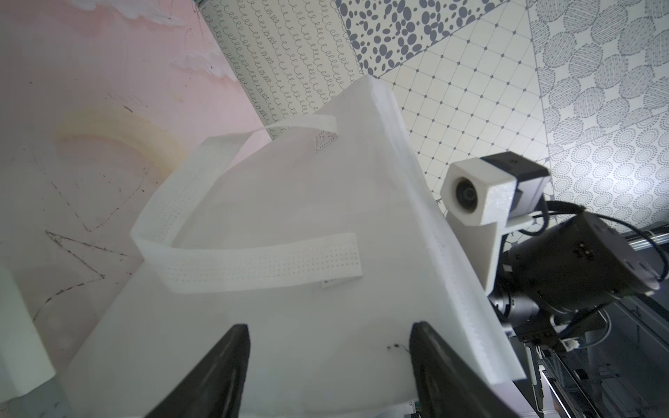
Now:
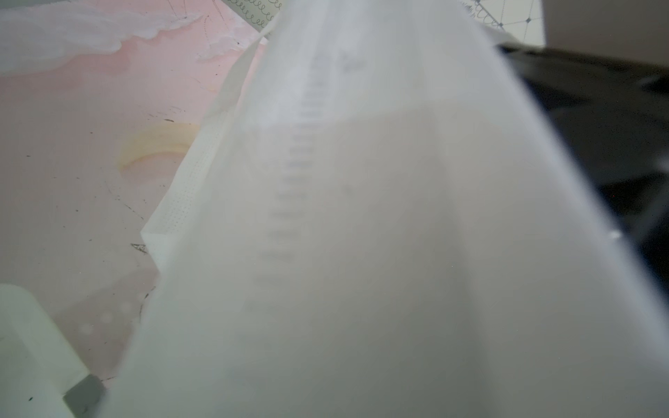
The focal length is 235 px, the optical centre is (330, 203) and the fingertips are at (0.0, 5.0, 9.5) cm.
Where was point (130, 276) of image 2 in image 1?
[37, 270]
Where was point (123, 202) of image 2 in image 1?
[49, 178]
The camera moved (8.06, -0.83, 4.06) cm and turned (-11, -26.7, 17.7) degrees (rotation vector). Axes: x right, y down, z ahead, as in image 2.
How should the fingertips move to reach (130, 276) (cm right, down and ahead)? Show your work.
In image 1: (37, 270)
Lens distortion: small
With the camera's turn undone = (37, 270) rotated by (11, 26.7, -17.7) degrees = (243, 254)
Shift in x = 243 − 130 = 113 px
Pixels from centre = 243 − 330 = -87 px
Depth = (focal length × move right − pixels from centre × move ahead) / shift = (235 × 8.06 − (-87) × 4.06) / 113 = (1894.1 − (-353.22)) / 113 = 2247.32 / 113 = 19.9 cm
Right of the camera ≈ -16.9 cm
Down from the camera ≈ 5.8 cm
Offset = (right, down, depth) − fingertips = (-16.9, 5.8, 19.9) − (0.0, 5.0, 9.5) = (-16.9, 0.8, 10.4) cm
Would the fingertips close on that exact spot? no
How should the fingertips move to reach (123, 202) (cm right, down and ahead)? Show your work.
In image 1: (49, 178)
Lens distortion: small
With the camera's turn undone = (49, 178) rotated by (11, 26.7, -17.7) degrees = (225, 194)
Shift in x = 225 − 123 = 102 px
Pixels from centre = 225 − 330 = -105 px
Depth = (focal length × move right − pixels from centre × move ahead) / shift = (235 × 8.06 − (-105) × 4.06) / 102 = (1894.1 − (-426.3)) / 102 = 2320.4 / 102 = 22.7 cm
Right of the camera = (x − centre x) × depth / focal length = (123 − 330) × 22.7 / 235 = -20.0 cm
Down from the camera = (y − centre y) × depth / focal length = (202 − 203) × 22.7 / 235 = -0.1 cm
Offset = (right, down, depth) − fingertips = (-20.0, -0.1, 22.7) − (0.0, 5.0, 9.5) = (-20.0, -5.1, 13.2) cm
Would the fingertips close on that exact spot? no
